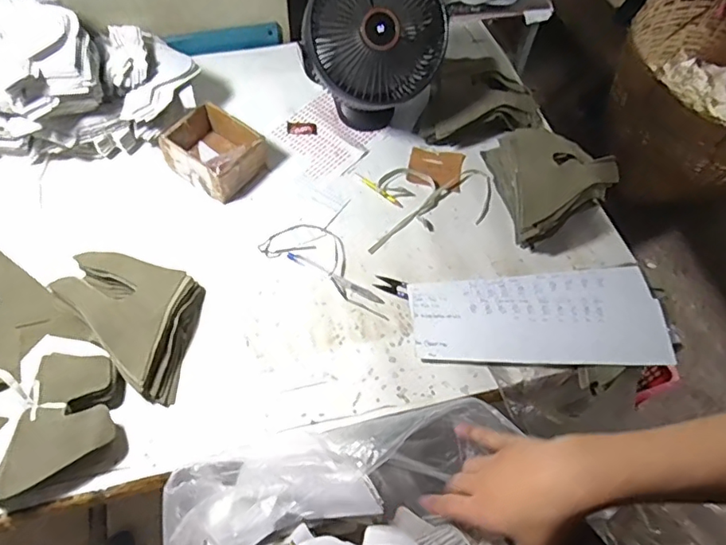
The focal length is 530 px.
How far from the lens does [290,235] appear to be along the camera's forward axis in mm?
763

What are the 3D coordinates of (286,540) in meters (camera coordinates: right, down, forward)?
(-0.074, 0.258, 0.510)

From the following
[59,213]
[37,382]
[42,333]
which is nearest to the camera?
[37,382]

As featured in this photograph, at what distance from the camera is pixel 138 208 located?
794 millimetres

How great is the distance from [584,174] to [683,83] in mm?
1377

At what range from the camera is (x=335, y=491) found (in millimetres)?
504

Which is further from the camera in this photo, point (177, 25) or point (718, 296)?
point (718, 296)

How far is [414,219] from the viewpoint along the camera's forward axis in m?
0.785

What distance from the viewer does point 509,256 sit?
763 millimetres

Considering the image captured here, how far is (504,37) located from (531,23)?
2.151 feet

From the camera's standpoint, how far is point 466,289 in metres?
0.717

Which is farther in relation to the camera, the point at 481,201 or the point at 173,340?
the point at 481,201

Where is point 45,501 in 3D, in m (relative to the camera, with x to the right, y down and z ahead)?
(-0.341, 0.246, 0.560)

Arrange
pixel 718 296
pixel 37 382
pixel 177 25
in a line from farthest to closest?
pixel 718 296
pixel 177 25
pixel 37 382

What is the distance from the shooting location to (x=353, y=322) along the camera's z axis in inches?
27.36

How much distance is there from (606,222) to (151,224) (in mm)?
679

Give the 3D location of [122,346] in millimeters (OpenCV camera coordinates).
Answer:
(-285, 88, 623)

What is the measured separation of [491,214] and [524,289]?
141 millimetres

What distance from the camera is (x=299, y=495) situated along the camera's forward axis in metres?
0.501

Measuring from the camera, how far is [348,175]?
83.8 cm

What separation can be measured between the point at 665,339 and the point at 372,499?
439mm

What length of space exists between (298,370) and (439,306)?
202 mm

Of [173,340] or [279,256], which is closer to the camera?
[173,340]
